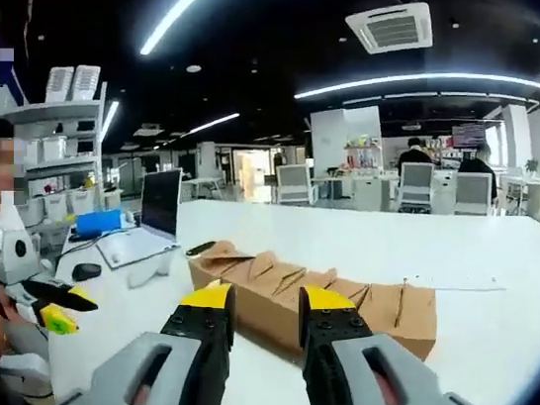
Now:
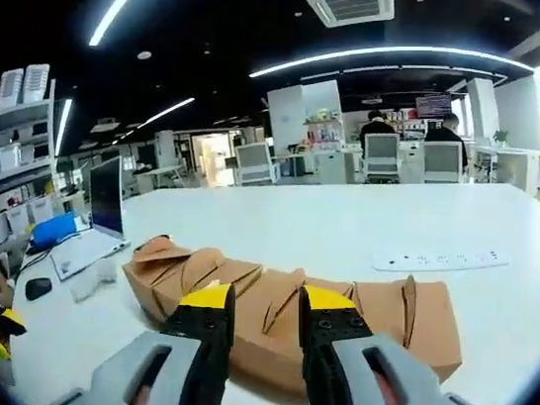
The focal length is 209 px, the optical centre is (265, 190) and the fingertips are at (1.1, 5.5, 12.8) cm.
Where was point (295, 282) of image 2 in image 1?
[328, 279]
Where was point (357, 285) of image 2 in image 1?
[372, 286]
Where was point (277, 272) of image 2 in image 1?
[315, 273]
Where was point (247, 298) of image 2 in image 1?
[292, 291]
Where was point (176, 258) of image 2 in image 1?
[238, 258]
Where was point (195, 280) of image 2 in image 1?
[255, 275]
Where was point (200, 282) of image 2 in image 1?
[259, 277]
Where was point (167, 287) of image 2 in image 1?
[233, 278]
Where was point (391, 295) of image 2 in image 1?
[392, 295]
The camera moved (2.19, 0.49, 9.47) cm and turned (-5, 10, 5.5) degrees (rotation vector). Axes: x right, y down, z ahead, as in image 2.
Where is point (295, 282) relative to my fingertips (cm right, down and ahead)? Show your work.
Match in image 1: (328, 279)
Lens distortion: too large to triangulate
Depth ~ 18.4 cm
Right of the camera ~ 2.8 cm
Down from the camera ~ 8.8 cm
Offset = (right, down, depth) - fingertips = (2.8, 8.8, 18.4) - (1.1, 5.5, 12.8) = (1.7, 3.3, 5.6) cm
Between the fingers? no
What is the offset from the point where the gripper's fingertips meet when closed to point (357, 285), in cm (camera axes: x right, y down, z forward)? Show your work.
Match in image 1: (372, 286)
Lens distortion: too large to triangulate
Depth ~ 16.8 cm
Right of the camera ~ 8.6 cm
Down from the camera ~ 9.0 cm
Offset = (right, down, depth) - fingertips = (8.6, 9.0, 16.8) - (1.1, 5.5, 12.8) = (7.5, 3.5, 4.0) cm
Between the fingers? no
